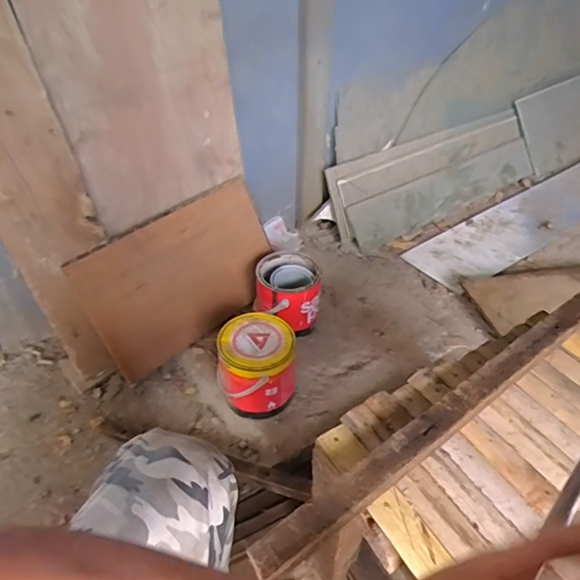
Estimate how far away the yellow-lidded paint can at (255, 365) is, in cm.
96.0
